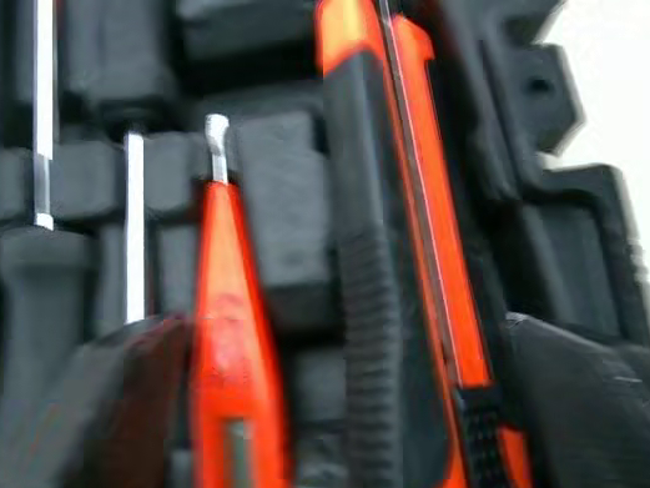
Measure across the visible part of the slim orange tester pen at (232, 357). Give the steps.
True size: about 1.7 cm
Edge pixels: (195, 359), (276, 355)
Size in pixels = sqrt((276 - 195)^2 + (359 - 355)^2) = 81 px
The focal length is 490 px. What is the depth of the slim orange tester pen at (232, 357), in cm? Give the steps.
Distance = focal length * true size / size in pixels = 490 * 1.7 / 81 = 10.3 cm
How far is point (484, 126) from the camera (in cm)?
10.6
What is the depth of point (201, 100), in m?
0.134
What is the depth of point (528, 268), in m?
0.103
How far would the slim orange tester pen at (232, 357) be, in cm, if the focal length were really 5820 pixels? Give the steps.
Distance = focal length * true size / size in pixels = 5820 * 1.7 / 81 = 122.1 cm
